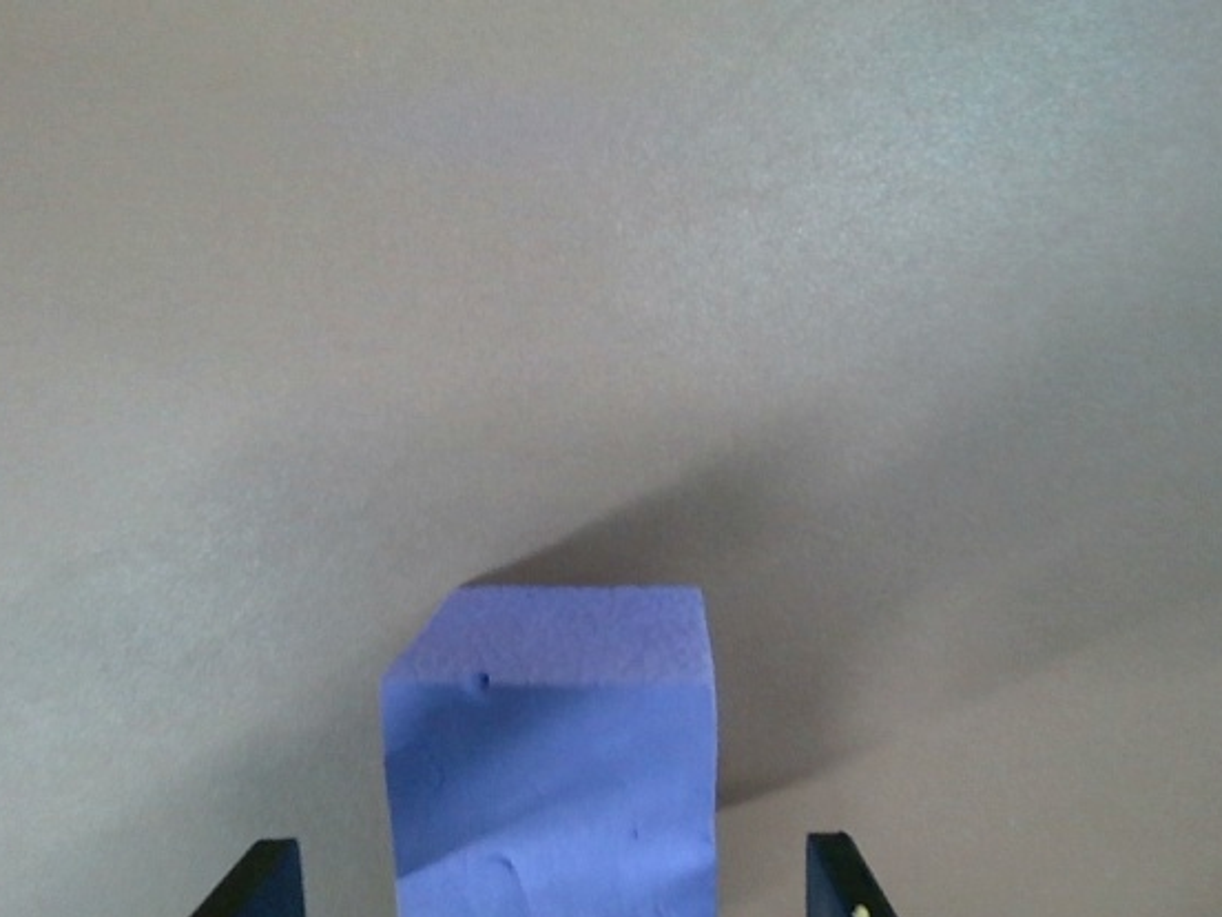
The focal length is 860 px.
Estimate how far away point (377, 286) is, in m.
0.19
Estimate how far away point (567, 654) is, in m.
0.16
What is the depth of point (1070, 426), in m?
0.19
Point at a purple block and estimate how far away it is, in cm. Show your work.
Pixel: (547, 709)
Opposite edges: (388, 782), (713, 782)
Apparent size = 713 − 388 = 325 px
Real size ≈ 5.7 cm
Distance from the camera = focal length × real size ÷ apparent size = 860 × 5.7 ÷ 325 = 15.1 cm
